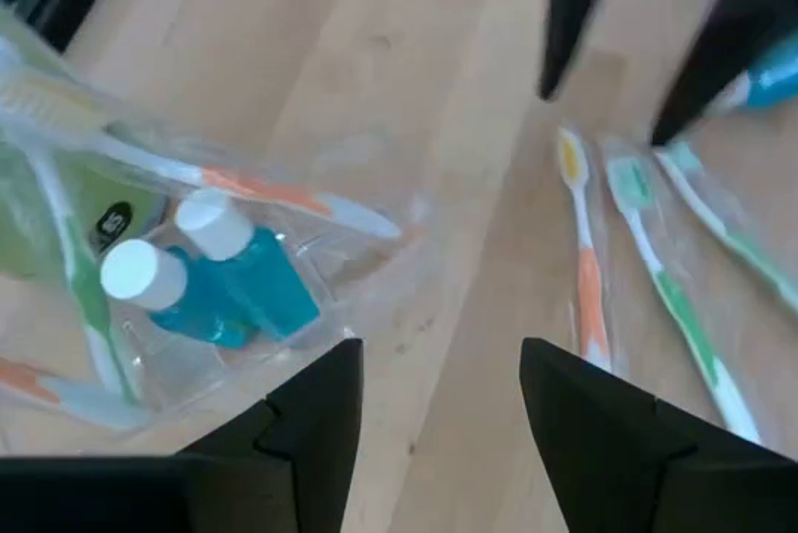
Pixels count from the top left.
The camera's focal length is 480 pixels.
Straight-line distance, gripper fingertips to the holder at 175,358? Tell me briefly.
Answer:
Straight-line range from the fingertips to the holder at 175,358: 19.5 cm.
